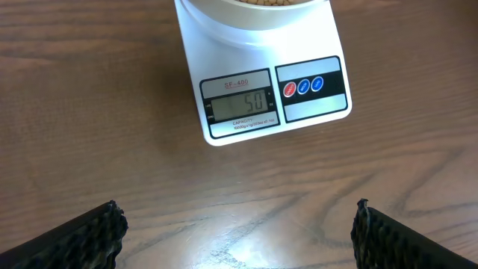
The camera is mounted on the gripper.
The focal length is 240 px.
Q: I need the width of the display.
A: 1.9 cm
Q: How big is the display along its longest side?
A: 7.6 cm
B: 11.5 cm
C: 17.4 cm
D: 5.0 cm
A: D
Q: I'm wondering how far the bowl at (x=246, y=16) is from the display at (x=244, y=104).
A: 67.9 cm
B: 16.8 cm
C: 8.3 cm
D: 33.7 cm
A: C
